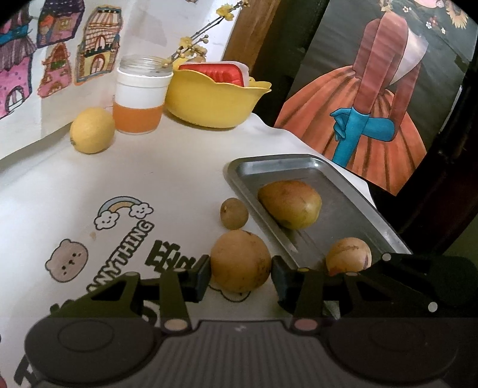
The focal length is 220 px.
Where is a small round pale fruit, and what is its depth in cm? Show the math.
Position in the image: (241, 261)
Endpoints: (235, 230), (245, 291)
Span in pixels = sqrt((245 - 235)**2 + (291 - 230)**2) = 62 px
Actual span ~ 4.4 cm
Distance from the camera = focal length * actual span / span in pixels = 220 * 4.4 / 62 = 15.6 cm
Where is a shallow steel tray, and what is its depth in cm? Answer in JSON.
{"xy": [347, 214], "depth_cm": 29.8}
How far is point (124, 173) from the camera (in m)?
0.217
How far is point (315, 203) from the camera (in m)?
0.211
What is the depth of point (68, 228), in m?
0.143
